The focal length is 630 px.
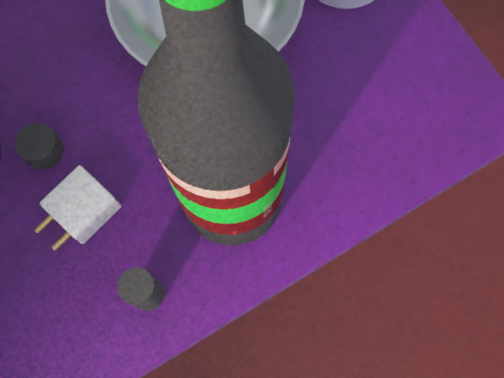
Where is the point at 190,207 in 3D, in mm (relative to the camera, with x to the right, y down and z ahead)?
(-38, 11, 389)

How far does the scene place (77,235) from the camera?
0.45 metres

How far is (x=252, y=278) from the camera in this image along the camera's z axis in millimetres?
463

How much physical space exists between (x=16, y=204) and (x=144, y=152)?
106mm

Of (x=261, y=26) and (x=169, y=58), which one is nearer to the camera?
(x=169, y=58)

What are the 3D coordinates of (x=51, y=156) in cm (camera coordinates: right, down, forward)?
(-15.2, -2.5, 47.5)

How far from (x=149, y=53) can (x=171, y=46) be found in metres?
0.27

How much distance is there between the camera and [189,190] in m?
0.34

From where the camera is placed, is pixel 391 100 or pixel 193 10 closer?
pixel 193 10

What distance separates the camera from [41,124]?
0.48m

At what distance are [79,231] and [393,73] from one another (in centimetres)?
27.5

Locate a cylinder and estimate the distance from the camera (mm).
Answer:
(140, 289), 413 mm

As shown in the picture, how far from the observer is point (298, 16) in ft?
1.60

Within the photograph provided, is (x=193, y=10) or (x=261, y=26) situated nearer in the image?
(x=193, y=10)

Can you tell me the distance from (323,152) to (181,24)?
0.29 m

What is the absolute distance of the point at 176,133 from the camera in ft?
0.92

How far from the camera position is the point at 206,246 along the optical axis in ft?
1.54

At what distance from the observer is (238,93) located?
25.9 centimetres

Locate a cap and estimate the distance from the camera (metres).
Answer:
(38,146), 0.472 metres
